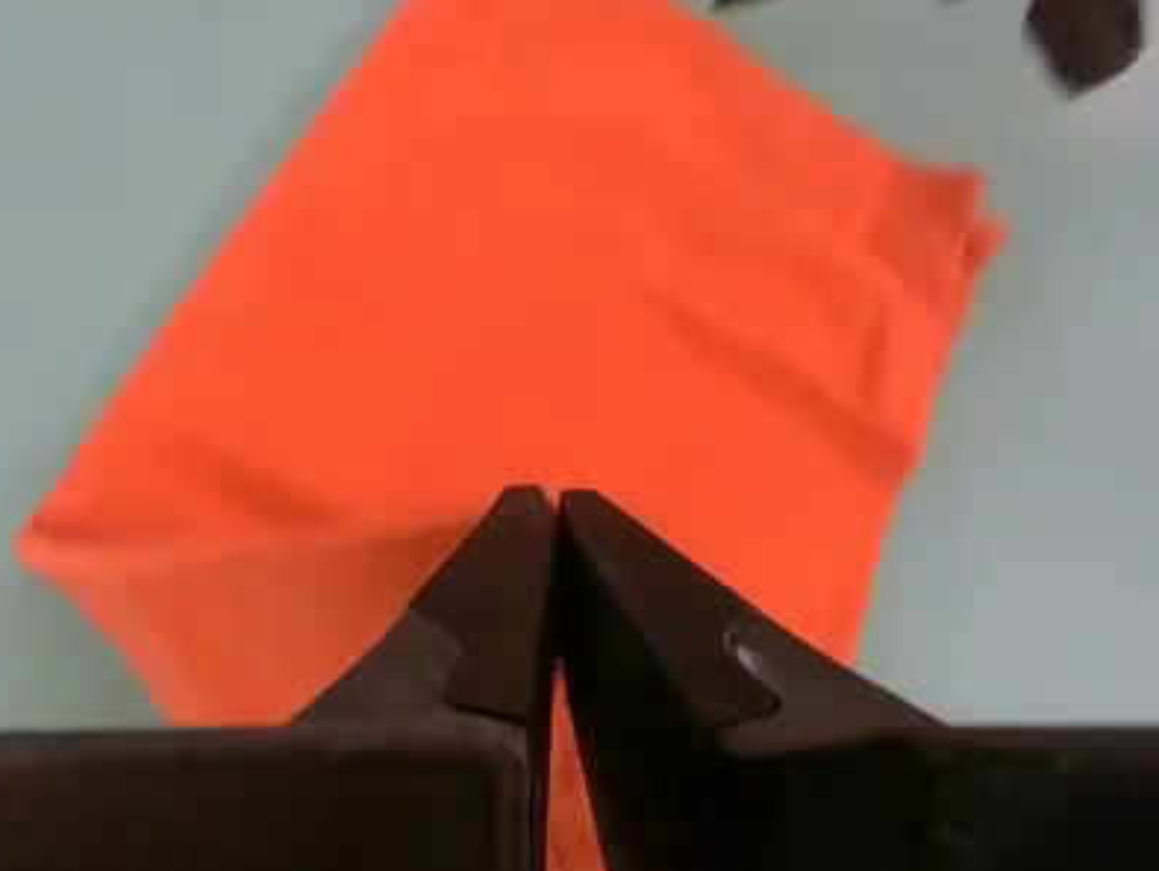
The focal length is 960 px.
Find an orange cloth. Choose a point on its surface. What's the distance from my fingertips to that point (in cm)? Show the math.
Where the fingertips would meet: at (553, 535), depth ≈ 11.0 cm
Orange cloth: at (583, 275), depth ≈ 33.7 cm
Forward = object depth - fingertip depth = 33.7 - 11.0 = 22.7 cm
Right of the fingertips ≈ 3.2 cm
Down from the fingertips ≈ -5.2 cm
Straight-line distance = √(forward² + right² + down²) = √(22.7² + 3.2² + (-5.2)²) = 23.5 cm
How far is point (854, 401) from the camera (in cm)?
34.9
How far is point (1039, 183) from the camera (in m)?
0.412
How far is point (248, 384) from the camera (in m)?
0.287
